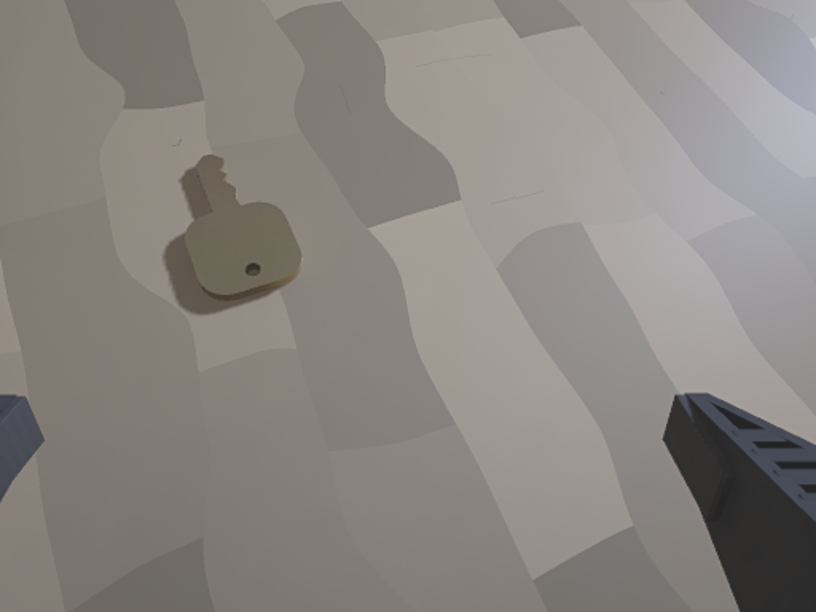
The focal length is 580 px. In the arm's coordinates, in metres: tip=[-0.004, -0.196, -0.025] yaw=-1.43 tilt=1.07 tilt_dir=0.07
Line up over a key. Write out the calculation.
Key: at (239, 241)
Spot straight below the gripper: (345, 482)
Gap right in the picture ~ -0.031 m
Gap up in the picture ~ 0.061 m
Picture right, in the arm's axes = (cos(yaw), sin(yaw)) = (cos(-1.43), sin(-1.43)) = (0.140, -0.990)
Picture up, in the arm's axes = (-sin(yaw), cos(yaw)) = (0.990, 0.140)
Move = gap right * picture right + gap up * picture up = -0.031 * (0.140, -0.990) + 0.061 * (0.990, 0.140) = (0.056, 0.039) m
Target = tip + move = (-0.004, -0.196) + (0.056, 0.039) = (0.052, -0.157) m
Length of the move = sqrt(0.056**2 + 0.039**2) = 0.068 m
Lined up before moving (within 0.02 m)? 0.068 >= 0.02, so no
